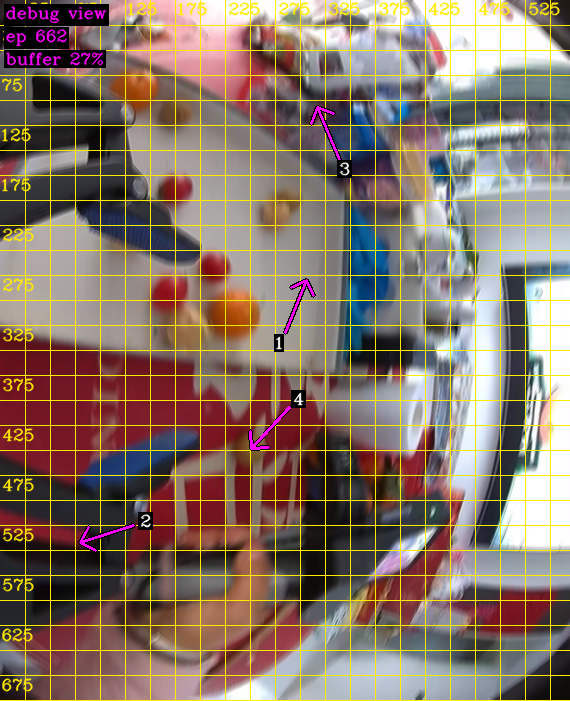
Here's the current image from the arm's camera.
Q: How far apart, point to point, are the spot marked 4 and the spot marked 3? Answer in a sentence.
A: That's roughly 15 inches.
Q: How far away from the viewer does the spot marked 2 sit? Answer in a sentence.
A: I'd estimate 5 inches.
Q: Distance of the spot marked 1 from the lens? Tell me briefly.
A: Close to 11 inches.
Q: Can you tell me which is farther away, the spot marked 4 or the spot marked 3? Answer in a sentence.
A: I think the spot marked 3.
